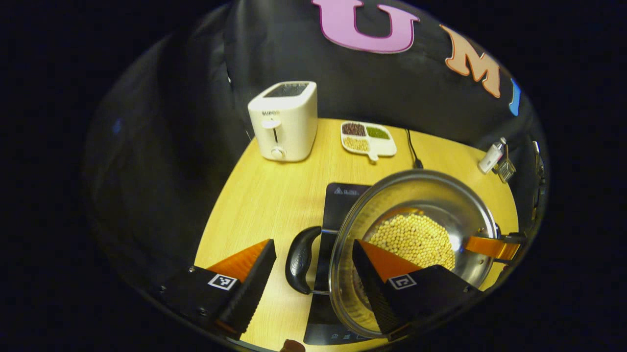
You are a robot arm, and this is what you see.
Prompt: please estimate depth for the spot at column 236, row 72
Report lengths in inches. No need to be exact. Return JSON.
Response: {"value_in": 13}

Prompt: please estimate depth for the spot at column 366, row 82
Report lengths in inches. No need to be exact. Return JSON.
Response: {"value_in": 14}

Prompt: please estimate depth for the spot at column 380, row 287
Report lengths in inches. No need to be exact. Return JSON.
Response: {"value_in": 3}

Prompt: please estimate depth for the spot at column 225, row 195
Report lengths in inches. No need to be exact. Return JSON.
Response: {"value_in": 11}

Prompt: please estimate depth for the spot at column 323, row 176
Report lengths in inches. No need to be exact. Return JSON.
Response: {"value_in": 13}

Prompt: please estimate depth for the spot at column 206, row 253
Report lengths in inches. No need to be exact. Return JSON.
Response: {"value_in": 8}

Prompt: What is the distance between the spot at column 354, row 116 and the spot at column 323, row 176, measured point to point (inches)? No need to be exact. Return JSON.
Response: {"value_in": 11}

